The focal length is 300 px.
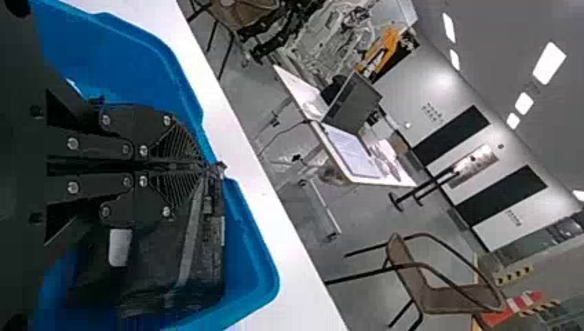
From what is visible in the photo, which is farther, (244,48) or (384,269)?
(244,48)

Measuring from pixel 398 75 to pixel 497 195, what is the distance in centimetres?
417.4

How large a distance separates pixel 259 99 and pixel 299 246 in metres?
2.55

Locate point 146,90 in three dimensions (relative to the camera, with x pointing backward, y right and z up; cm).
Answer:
(-35.3, -17.8, 8.8)

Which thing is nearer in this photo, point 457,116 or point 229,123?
point 229,123

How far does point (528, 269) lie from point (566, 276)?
0.57m

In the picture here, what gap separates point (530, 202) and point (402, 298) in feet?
23.85

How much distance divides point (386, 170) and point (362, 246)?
1.26 meters

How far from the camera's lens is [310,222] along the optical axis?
214.6cm

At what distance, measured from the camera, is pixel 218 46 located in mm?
2875

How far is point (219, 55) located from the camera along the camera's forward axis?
109.00 inches

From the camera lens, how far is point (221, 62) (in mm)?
2689

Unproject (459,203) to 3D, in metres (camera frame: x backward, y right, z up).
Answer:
(-8.287, 4.527, -1.096)

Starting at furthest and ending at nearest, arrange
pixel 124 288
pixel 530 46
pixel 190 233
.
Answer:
pixel 530 46 > pixel 190 233 > pixel 124 288

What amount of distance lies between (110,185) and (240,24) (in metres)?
2.29

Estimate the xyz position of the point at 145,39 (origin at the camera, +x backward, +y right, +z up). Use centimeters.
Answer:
(-33.9, -17.3, 14.3)

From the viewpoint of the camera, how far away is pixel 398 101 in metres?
8.39

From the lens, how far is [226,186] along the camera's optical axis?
0.29m

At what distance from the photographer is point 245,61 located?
3032mm

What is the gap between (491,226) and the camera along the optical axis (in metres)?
8.06

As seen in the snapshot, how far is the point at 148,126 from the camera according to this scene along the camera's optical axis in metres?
0.14

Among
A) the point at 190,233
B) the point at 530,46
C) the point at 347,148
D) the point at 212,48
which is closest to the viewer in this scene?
the point at 190,233
